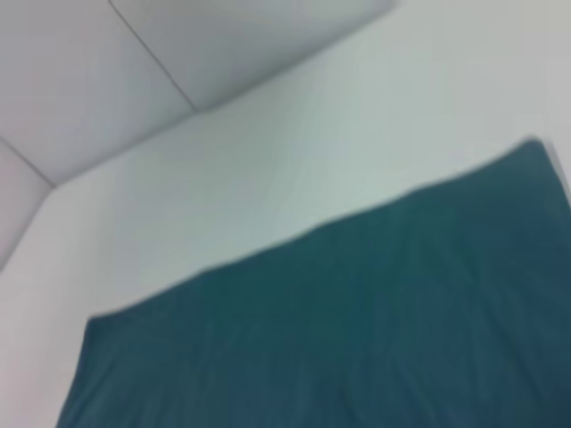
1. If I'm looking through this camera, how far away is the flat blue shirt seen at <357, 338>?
16.7 in
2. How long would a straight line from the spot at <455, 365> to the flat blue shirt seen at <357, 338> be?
3.3 in
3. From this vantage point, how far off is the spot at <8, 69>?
36.4 in
